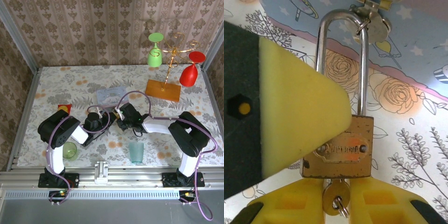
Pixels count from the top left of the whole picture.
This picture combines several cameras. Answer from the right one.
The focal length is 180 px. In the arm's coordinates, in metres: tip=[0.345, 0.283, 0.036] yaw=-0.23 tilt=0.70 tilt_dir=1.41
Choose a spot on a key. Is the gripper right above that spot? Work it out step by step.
Key: pixel (335, 198)
Spot straight below the gripper: (335, 181)
Error right in the image ≈ 0.001 m
Error up in the image ≈ -0.006 m
Image right, in the arm's axes = (cos(yaw), sin(yaw)) = (cos(-0.23), sin(-0.23)) = (0.974, -0.228)
Image up, in the arm's axes = (-sin(yaw), cos(yaw)) = (0.228, 0.974)
Move = error right · image right + error up · image up = 0.001 · (0.974, -0.228) + (-0.006) · (0.228, 0.974) = (0.000, -0.006) m
Target = tip + move = (0.345, 0.283) + (0.000, -0.006) = (0.345, 0.277) m
Distance to move = √(0.000² + (-0.006)²) = 0.006 m
Lined up (within 0.02 m)? 0.006 < 0.02, so yes
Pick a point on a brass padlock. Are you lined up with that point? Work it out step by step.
Brass padlock: pixel (339, 149)
Spot straight below the gripper: (335, 181)
Error right in the image ≈ 0.003 m
Error up in the image ≈ 0.014 m
Image right, in the arm's axes = (cos(yaw), sin(yaw)) = (cos(-0.23), sin(-0.23)) = (0.974, -0.228)
Image up, in the arm's axes = (-sin(yaw), cos(yaw)) = (0.228, 0.974)
Move = error right · image right + error up · image up = 0.003 · (0.974, -0.228) + 0.014 · (0.228, 0.974) = (0.006, 0.013) m
Target = tip + move = (0.345, 0.283) + (0.006, 0.013) = (0.351, 0.296) m
Distance to move = √(0.006² + 0.013²) = 0.014 m
Lined up (within 0.02 m)? 0.014 < 0.02, so yes
